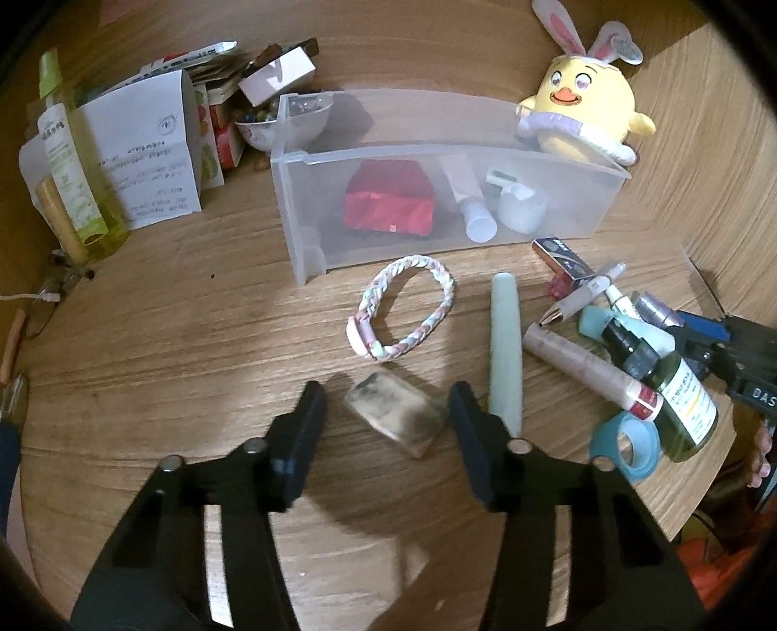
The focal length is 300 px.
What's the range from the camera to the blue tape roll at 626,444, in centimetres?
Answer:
11.1 centimetres
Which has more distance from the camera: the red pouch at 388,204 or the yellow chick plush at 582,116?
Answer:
the yellow chick plush
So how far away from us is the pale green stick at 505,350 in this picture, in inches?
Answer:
5.1 inches
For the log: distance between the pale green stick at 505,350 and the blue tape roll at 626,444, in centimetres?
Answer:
9.4 centimetres
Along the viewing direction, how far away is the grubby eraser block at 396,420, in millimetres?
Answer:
114 millimetres
